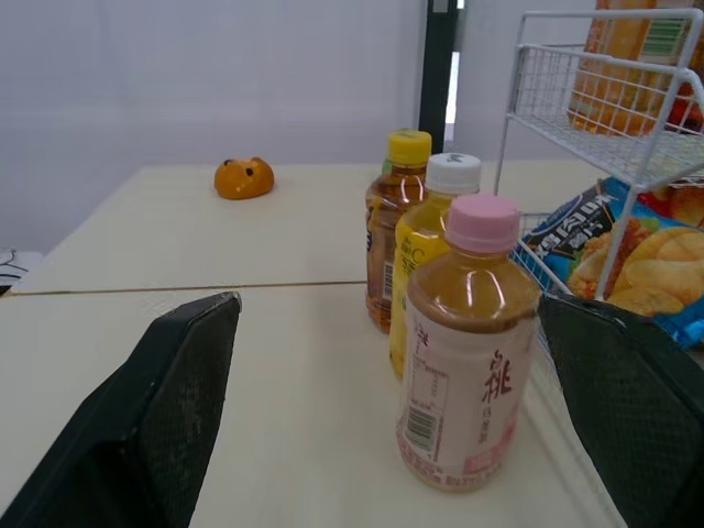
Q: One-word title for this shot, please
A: Bottles
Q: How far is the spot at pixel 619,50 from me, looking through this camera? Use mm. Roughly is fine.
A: About 302 mm.
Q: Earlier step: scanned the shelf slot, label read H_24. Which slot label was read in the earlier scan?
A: H_24
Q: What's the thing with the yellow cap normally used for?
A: Holding a drink
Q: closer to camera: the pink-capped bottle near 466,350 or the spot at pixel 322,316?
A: The pink-capped bottle near 466,350.
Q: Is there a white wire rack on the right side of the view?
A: Yes, there is
